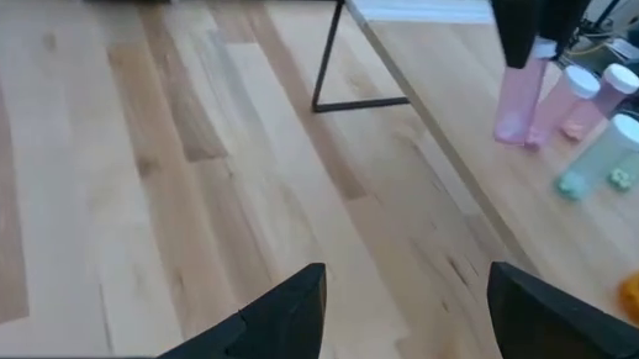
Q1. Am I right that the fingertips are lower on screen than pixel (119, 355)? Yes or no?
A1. No

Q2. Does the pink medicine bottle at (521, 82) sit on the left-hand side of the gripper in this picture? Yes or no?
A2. No

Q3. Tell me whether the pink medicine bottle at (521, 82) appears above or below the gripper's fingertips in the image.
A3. Above

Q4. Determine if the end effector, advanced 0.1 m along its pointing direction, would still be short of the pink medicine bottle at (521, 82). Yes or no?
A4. Yes

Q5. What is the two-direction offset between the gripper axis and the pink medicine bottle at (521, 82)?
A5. Right by 0.077 m, up by 0.044 m

